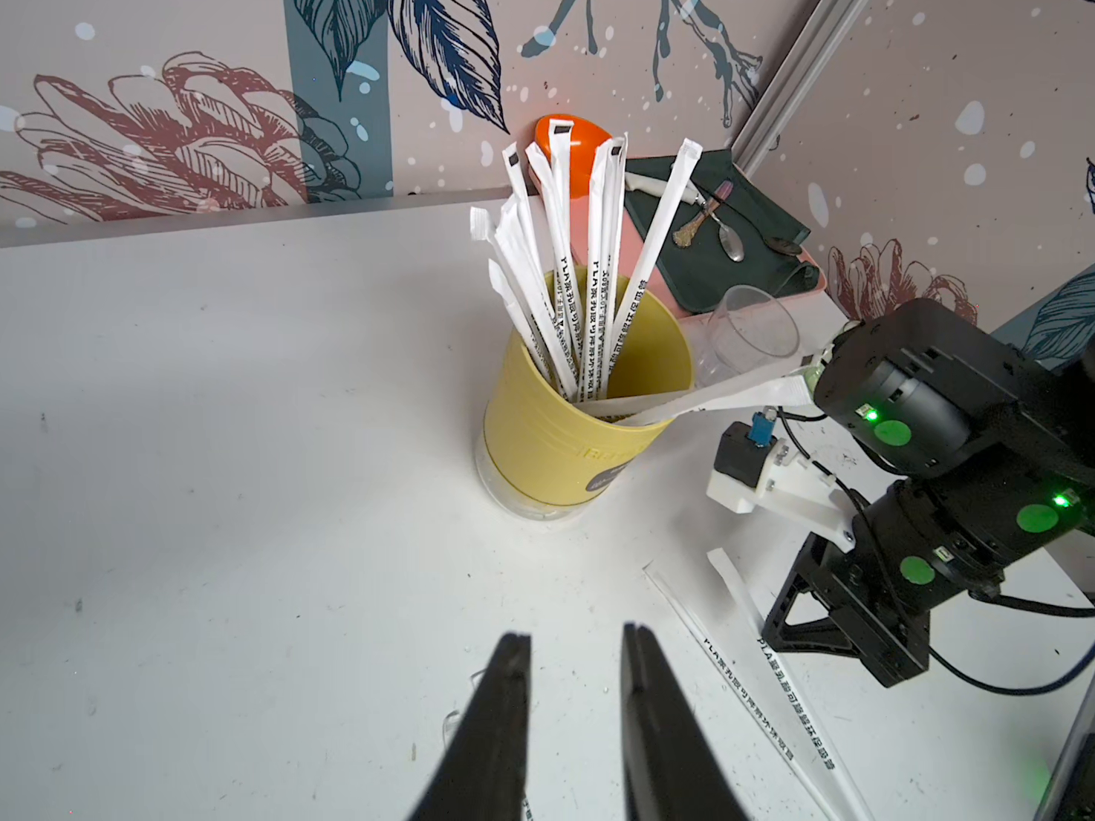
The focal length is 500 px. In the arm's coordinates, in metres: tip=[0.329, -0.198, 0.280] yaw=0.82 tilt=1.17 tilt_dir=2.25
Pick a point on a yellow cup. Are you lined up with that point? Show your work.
Yellow cup: at (554, 451)
Spot straight below the gripper: (427, 746)
Gap right in the picture ≈ 0.038 m
Gap up in the picture ≈ 0.130 m
Picture right, in the arm's axes = (cos(yaw), sin(yaw)) = (cos(0.82), sin(0.82)) = (0.682, 0.731)
Picture up, in the arm's axes = (-sin(yaw), cos(yaw)) = (-0.731, 0.682)
Move = gap right * picture right + gap up * picture up = 0.038 * (0.682, 0.731) + 0.130 * (-0.731, 0.682) = (-0.069, 0.116) m
Goal = tip + move = (0.329, -0.198) + (-0.069, 0.116) = (0.260, -0.082) m
Distance to move = sqrt((-0.069)^2 + 0.116^2) = 0.135 m
Lined up (within 0.02 m)? 0.135 >= 0.02, so no
